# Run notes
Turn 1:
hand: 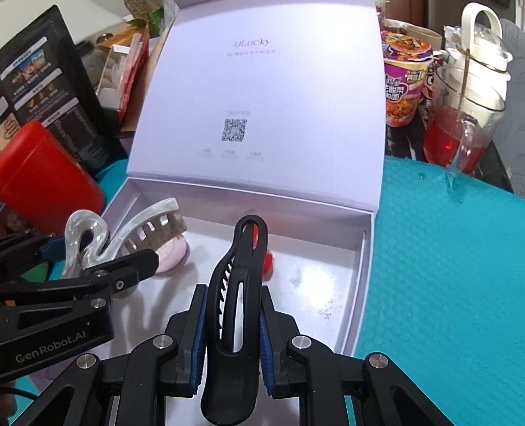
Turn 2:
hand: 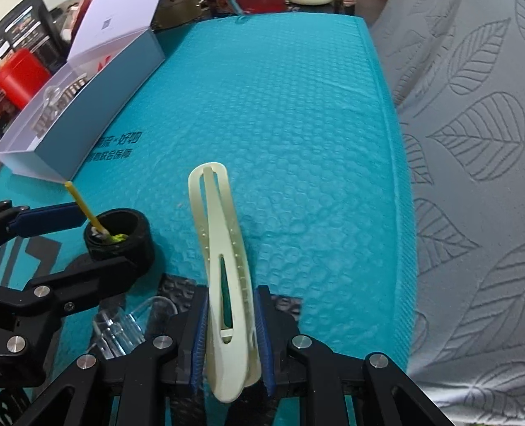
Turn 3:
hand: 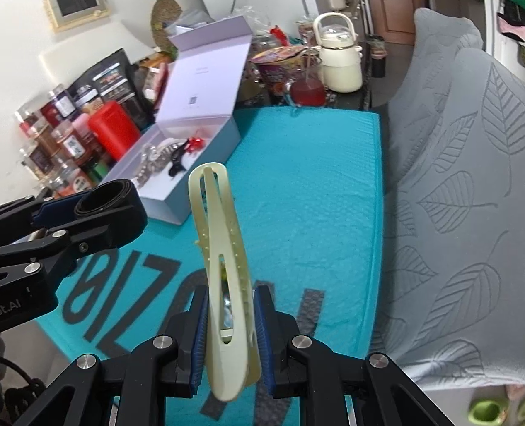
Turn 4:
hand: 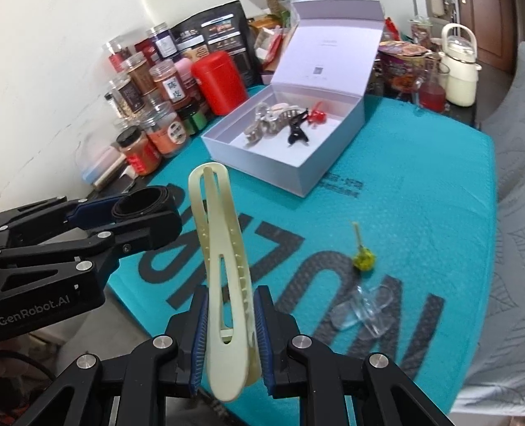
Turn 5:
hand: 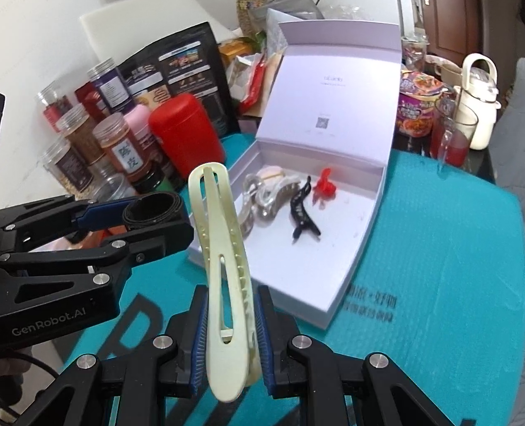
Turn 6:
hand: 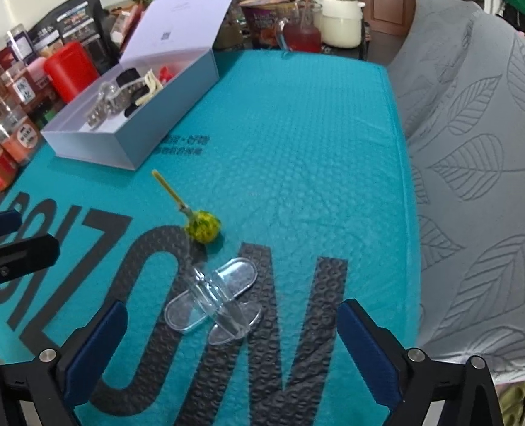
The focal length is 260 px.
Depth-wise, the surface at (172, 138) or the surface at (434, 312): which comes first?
The surface at (434, 312) is the nearer one.
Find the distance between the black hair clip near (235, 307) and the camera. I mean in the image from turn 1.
It's roughly 101 mm from the lens.
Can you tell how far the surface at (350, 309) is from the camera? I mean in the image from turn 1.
Maybe 160 mm.
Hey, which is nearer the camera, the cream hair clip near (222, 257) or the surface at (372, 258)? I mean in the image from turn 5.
The cream hair clip near (222, 257) is in front.
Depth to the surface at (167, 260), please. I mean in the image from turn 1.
Somewhere near 213 mm.
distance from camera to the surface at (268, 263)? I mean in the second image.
Maybe 137 mm.
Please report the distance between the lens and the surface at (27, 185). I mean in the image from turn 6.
Somewhere near 299 mm.
